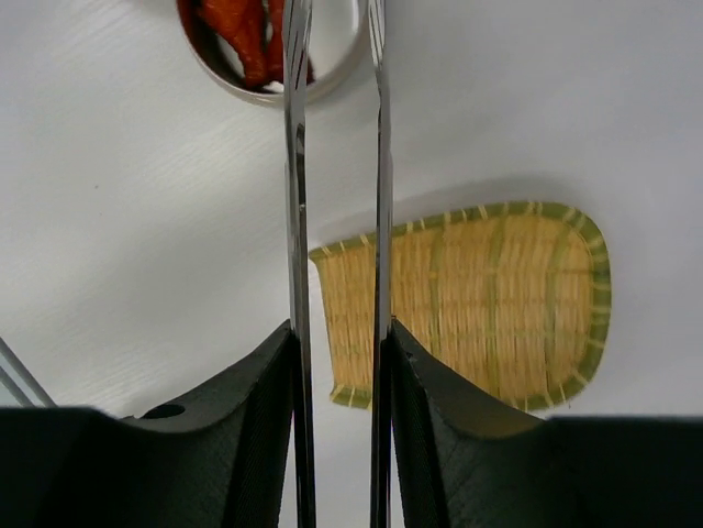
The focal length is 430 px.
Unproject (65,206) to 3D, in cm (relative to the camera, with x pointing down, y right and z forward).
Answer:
(-4.8, -22.3, 33.3)

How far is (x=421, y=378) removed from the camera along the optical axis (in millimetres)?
91

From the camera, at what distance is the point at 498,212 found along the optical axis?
29.0cm

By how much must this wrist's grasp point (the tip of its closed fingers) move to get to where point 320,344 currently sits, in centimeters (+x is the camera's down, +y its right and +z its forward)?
(4.4, -2.2, 21.0)

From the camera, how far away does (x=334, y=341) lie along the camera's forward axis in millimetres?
332

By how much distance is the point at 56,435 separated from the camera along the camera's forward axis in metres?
0.032

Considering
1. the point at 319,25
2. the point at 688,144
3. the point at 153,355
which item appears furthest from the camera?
the point at 153,355

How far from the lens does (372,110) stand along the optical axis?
0.304 meters

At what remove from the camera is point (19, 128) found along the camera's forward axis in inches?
12.43

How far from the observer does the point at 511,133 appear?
306 millimetres

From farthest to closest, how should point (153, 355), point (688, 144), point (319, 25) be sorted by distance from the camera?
point (153, 355) > point (688, 144) > point (319, 25)

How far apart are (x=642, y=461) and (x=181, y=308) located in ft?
1.189

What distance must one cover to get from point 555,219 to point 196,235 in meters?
0.264

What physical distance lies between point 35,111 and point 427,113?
0.286m

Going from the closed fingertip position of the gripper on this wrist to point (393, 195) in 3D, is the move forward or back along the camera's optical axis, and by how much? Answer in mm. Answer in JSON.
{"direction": "forward", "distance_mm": 172}

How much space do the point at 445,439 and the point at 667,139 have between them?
0.343m

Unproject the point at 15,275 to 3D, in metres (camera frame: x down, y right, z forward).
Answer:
(0.007, -0.277, 0.352)

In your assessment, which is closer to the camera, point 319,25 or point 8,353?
point 319,25

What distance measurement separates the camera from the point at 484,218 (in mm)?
294

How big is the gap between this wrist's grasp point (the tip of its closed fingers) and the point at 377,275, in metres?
0.170

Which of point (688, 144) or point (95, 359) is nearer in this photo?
point (688, 144)

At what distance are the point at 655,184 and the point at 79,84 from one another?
424 mm

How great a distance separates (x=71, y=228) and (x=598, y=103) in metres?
0.404

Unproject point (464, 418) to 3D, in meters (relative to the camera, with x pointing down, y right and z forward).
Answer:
(0.024, 0.018, 0.068)

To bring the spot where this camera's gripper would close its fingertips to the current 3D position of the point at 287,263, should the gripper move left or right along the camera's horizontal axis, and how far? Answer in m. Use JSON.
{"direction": "left", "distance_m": 0.047}

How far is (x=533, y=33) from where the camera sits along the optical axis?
286 mm

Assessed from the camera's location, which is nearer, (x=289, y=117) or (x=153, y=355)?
(x=289, y=117)
